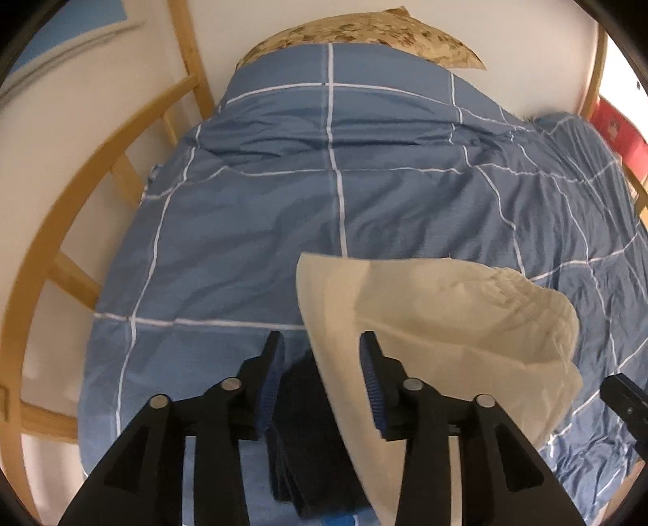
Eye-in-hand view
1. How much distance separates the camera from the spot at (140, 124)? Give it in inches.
Approximately 16.4 inches.
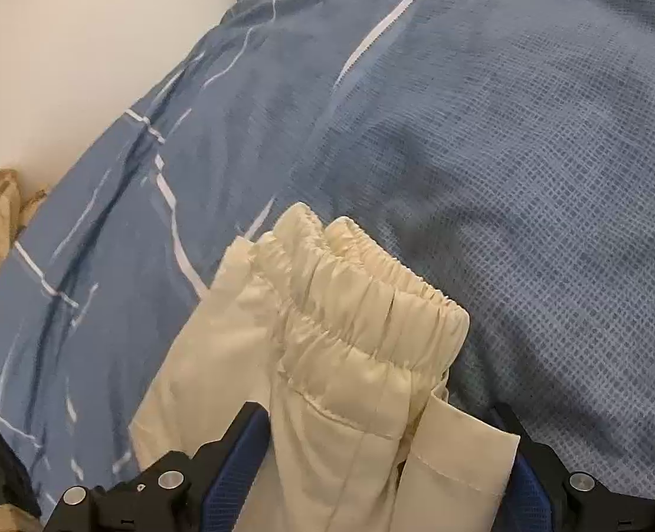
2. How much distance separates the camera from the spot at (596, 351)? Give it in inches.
Approximately 3.0 inches.
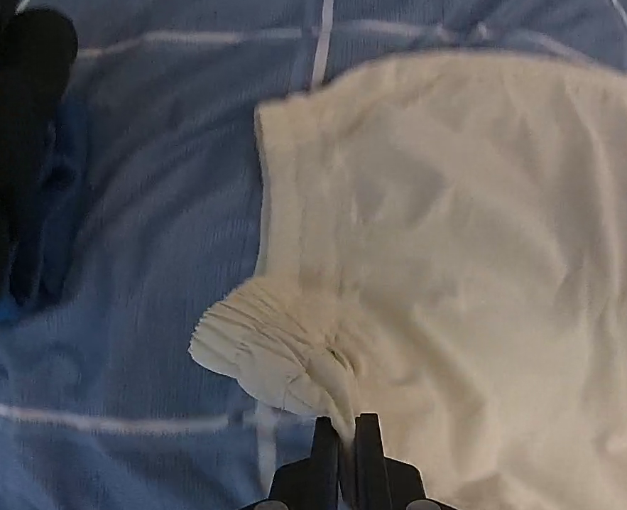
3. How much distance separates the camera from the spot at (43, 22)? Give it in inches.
Approximately 7.7 inches.
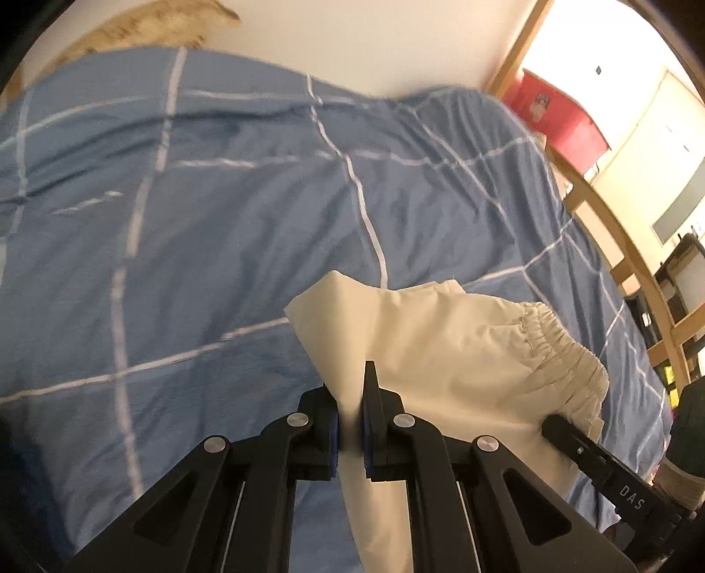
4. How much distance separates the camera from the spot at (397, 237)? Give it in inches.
Approximately 14.4 inches.
